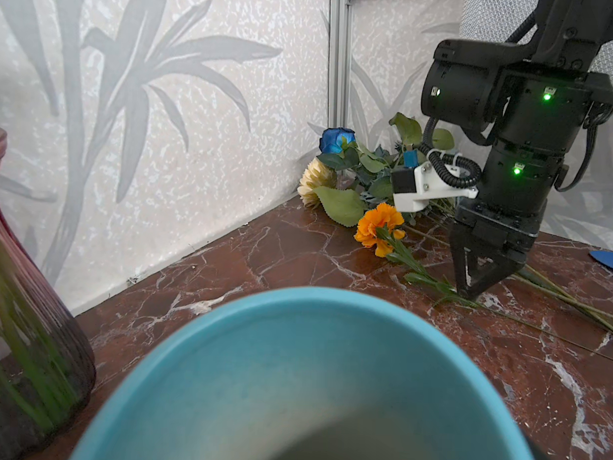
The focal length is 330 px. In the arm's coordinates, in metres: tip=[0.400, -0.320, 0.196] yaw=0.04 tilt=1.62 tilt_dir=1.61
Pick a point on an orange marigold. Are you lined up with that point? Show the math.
Orange marigold: pixel (377, 221)
Where the gripper would land if lowered straight down: (307, 400)
Error right in the image ≈ 0.097 m
Error up in the image ≈ 0.356 m
Image right, in the arm's axes = (cos(yaw), sin(yaw)) = (cos(0.04), sin(0.04)) = (0.999, 0.040)
Image up, in the arm's axes = (-sin(yaw), cos(yaw)) = (-0.040, 0.999)
Move = error right · image right + error up · image up = 0.097 · (0.999, 0.040) + 0.356 · (-0.040, 0.999) = (0.083, 0.360) m
New position = tip + move = (0.400, -0.320) + (0.083, 0.360) = (0.483, 0.040) m
Length of the move = √(0.083² + 0.360²) = 0.369 m
Lined up (within 0.02 m)? 0.369 ≥ 0.02, so no
